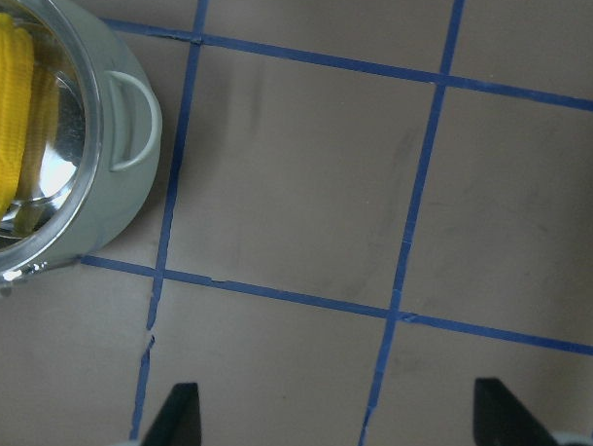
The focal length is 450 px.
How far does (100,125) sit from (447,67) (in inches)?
12.36

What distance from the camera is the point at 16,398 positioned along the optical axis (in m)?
0.491

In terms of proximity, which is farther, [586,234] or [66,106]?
[586,234]

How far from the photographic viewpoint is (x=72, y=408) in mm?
489

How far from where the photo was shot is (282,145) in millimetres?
447

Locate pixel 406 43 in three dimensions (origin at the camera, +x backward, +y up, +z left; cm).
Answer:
(-43.1, 17.1, -10.5)

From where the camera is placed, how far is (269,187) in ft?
1.484

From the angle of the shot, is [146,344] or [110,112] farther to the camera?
[146,344]

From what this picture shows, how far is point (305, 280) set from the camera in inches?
18.12

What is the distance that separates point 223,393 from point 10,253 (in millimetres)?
252

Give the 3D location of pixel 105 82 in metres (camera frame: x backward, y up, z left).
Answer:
(-0.325, 0.101, 0.137)

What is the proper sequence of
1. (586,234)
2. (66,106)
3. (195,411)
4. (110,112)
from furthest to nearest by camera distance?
(586,234)
(66,106)
(110,112)
(195,411)

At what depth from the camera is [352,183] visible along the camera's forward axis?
447 millimetres

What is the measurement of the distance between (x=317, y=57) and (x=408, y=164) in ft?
0.444

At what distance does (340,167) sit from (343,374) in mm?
213

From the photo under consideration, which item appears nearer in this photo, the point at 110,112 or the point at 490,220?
the point at 110,112

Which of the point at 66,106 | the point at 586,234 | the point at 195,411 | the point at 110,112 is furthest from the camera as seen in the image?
the point at 586,234

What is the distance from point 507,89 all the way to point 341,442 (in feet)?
1.299

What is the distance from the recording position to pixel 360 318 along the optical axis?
1.514 feet

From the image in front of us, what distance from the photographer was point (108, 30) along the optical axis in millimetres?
366

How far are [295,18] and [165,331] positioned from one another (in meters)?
0.340

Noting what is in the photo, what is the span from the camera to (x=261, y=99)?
17.47 inches

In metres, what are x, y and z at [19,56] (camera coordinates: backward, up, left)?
(-0.370, 0.135, 0.226)
